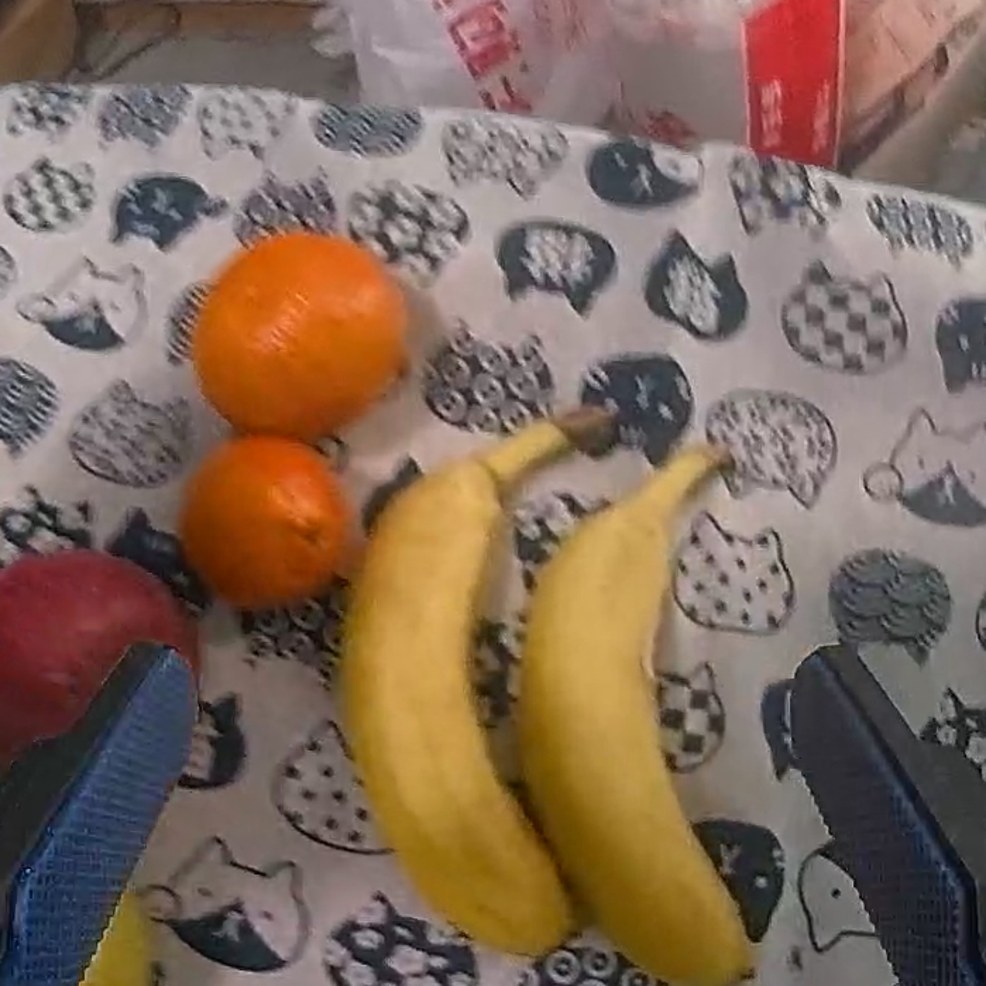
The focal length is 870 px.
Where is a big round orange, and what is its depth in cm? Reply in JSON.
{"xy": [299, 335], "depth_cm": 23.5}
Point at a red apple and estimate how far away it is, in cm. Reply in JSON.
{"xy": [33, 639], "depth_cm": 18.6}
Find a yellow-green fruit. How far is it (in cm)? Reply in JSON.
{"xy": [597, 780], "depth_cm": 20.3}
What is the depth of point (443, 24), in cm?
64.3
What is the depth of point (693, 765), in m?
0.225
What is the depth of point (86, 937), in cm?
7.3
